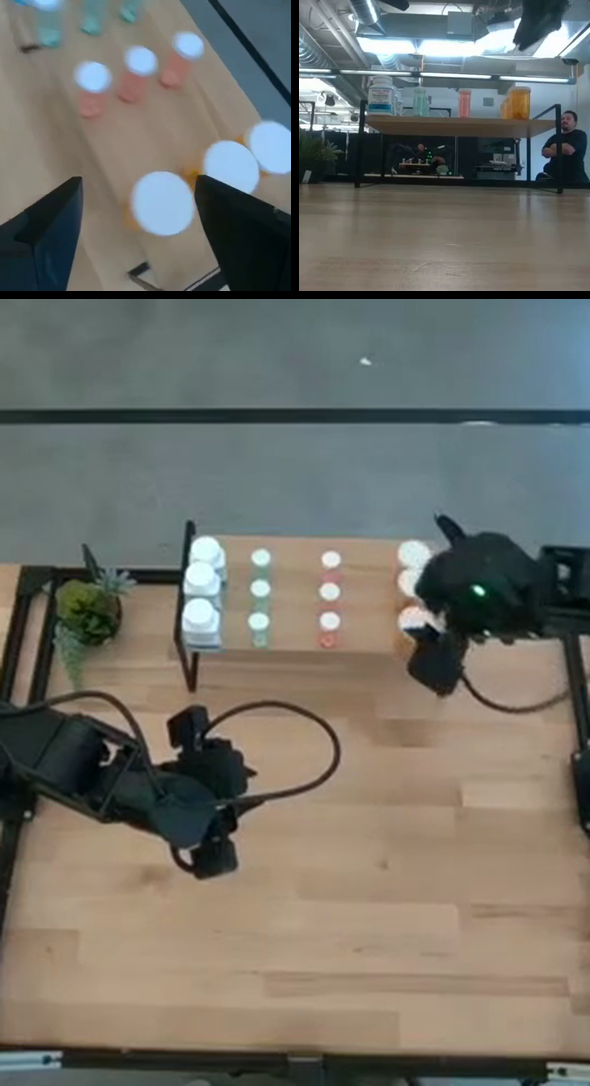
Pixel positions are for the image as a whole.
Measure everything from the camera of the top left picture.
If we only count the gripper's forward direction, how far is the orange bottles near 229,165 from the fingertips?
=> The orange bottles near 229,165 is 8.8 centimeters ahead.
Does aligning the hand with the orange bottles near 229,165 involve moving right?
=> Yep
